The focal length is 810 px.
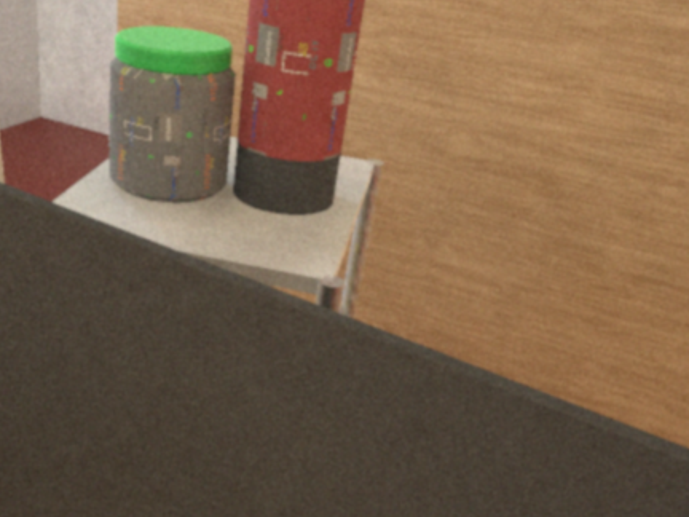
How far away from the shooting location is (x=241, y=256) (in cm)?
50.7

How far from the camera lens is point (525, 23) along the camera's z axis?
3.097 ft

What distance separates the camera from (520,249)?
1.033m

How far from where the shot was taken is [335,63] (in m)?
0.543
